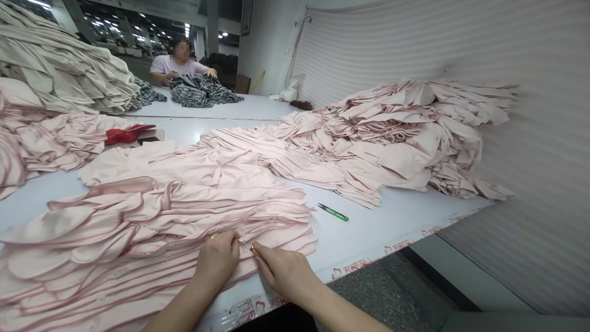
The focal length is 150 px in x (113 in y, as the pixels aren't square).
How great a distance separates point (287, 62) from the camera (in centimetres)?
213.8

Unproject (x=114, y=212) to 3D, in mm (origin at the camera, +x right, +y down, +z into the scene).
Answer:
(-340, 118, 228)

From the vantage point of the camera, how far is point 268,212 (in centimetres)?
42.5

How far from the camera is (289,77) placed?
2.127 meters

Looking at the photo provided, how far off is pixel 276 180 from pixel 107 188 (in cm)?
47.6

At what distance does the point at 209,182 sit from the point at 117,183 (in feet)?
0.689

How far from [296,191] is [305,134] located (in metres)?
0.613

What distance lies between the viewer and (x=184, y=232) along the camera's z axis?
0.312m

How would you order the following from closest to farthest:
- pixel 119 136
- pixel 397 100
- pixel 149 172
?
pixel 149 172
pixel 119 136
pixel 397 100

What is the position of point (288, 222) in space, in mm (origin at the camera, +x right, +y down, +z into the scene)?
(-21, 206, 432)

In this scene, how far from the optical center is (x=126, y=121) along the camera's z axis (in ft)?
1.967

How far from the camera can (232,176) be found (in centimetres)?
49.6

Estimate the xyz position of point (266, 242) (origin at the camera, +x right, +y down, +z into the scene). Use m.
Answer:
(-0.070, 0.250, 0.373)

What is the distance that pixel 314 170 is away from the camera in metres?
0.718

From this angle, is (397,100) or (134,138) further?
(397,100)

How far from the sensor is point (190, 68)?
1.479 meters

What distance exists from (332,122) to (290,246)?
0.846 m

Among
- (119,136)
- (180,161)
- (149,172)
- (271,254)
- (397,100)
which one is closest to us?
(271,254)

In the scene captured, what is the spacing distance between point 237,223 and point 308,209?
0.208 m

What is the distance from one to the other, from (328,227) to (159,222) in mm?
448

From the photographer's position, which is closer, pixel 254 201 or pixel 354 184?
pixel 254 201

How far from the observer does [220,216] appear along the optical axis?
0.362 metres

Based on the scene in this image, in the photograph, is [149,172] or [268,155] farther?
[268,155]
